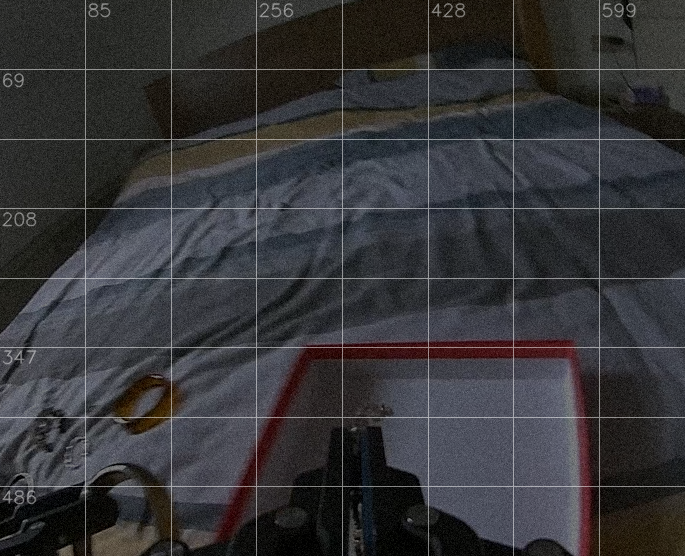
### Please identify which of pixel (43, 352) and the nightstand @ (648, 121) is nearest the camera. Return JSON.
{"answer": "pixel (43, 352)"}

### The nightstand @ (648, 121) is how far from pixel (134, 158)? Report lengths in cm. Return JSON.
{"answer_cm": 249.2}

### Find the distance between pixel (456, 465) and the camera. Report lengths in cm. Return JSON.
{"answer_cm": 22.9}

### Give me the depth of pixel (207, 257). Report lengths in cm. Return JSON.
{"answer_cm": 64.9}

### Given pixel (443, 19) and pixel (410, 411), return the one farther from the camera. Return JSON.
{"answer": "pixel (443, 19)"}

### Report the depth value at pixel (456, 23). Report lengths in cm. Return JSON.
{"answer_cm": 138.8}

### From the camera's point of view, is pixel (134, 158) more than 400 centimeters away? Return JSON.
{"answer": false}

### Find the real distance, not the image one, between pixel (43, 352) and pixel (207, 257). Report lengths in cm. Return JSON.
{"answer_cm": 36.6}

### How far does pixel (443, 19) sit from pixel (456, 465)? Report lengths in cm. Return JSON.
{"answer_cm": 172.3}

